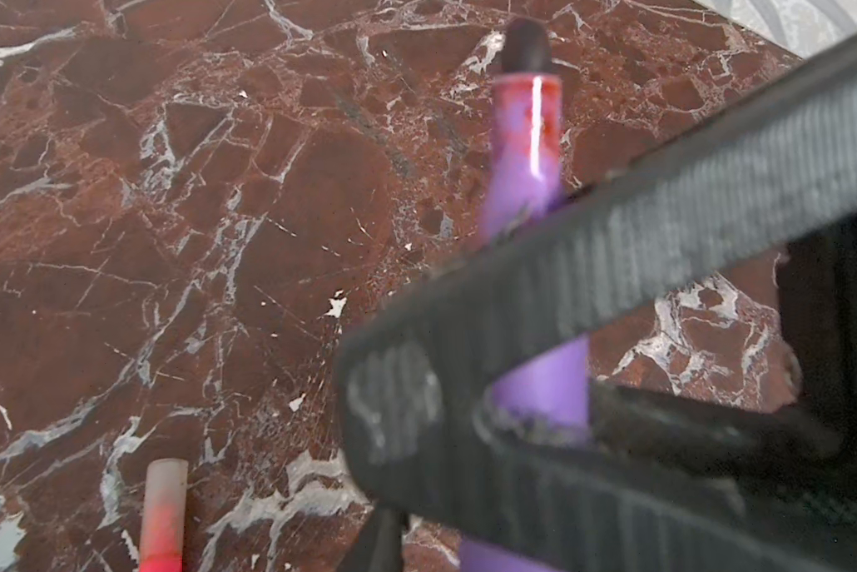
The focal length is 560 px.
If the left side of the image is trimmed away right up to the gripper, is the pale pinkish pen cap at (167, 471) removed?
yes
Reading the camera's view from left to right, is the gripper reached before the pale pinkish pen cap at (167, 471)?
no
